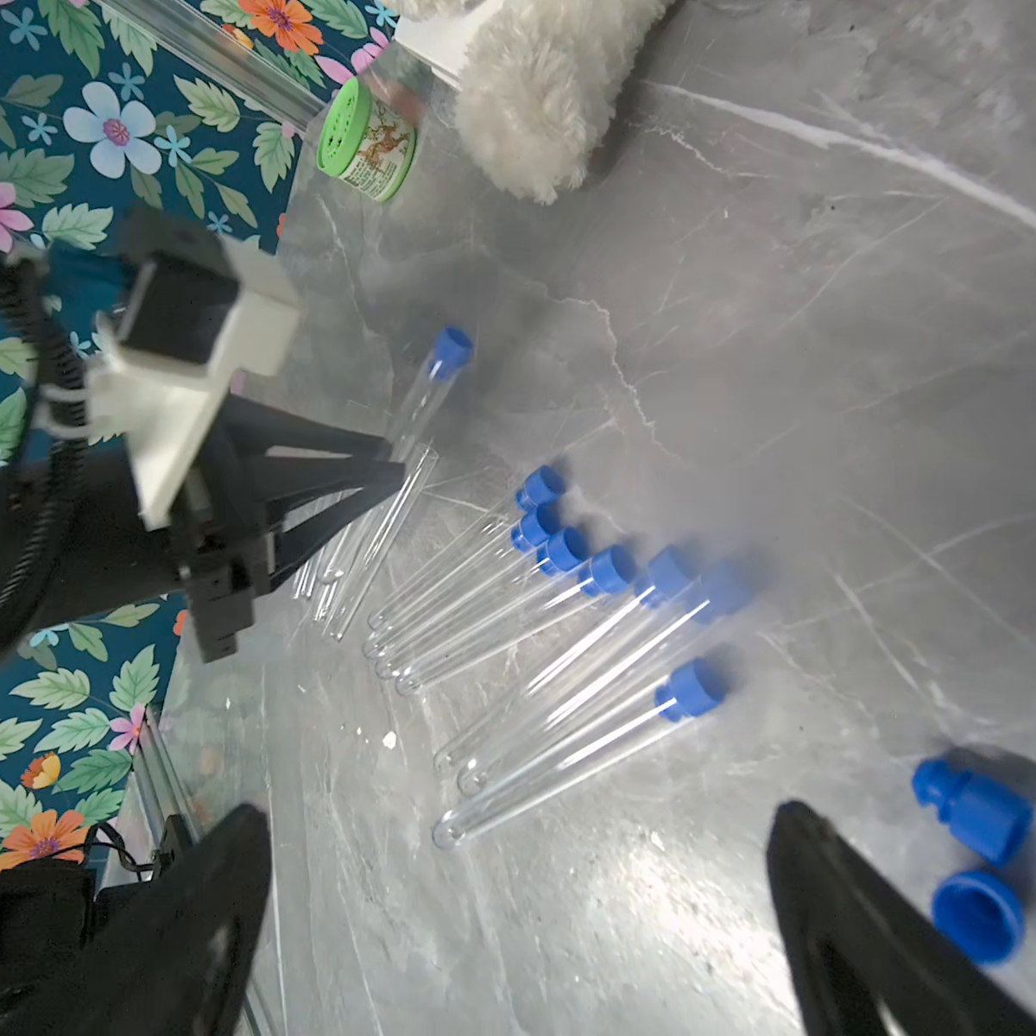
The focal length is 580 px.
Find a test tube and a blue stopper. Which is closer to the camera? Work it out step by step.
Test tube: at (599, 580), depth ≈ 22.4 cm
Blue stopper: at (985, 811), depth ≈ 13.2 cm
Compare the depths: 13.2 < 22.4
Answer: blue stopper
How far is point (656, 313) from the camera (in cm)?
24.3
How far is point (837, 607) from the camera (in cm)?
17.0
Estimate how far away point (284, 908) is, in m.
0.377
